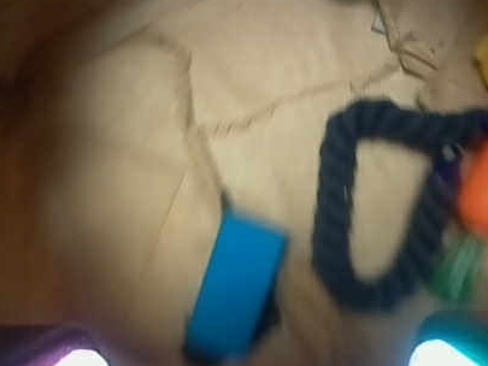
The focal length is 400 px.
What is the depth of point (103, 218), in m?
0.20
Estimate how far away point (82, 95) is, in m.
0.20
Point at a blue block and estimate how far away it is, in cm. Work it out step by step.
Pixel: (247, 253)
Edges: (202, 281), (267, 301)
Size in pixels = sqrt((267 - 202)^2 + (301 - 281)^2) = 68 px
True size ≈ 3.0 cm
Depth = focal length * true size / size in pixels = 400 * 3.0 / 68 = 17.6 cm
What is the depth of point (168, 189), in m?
0.19
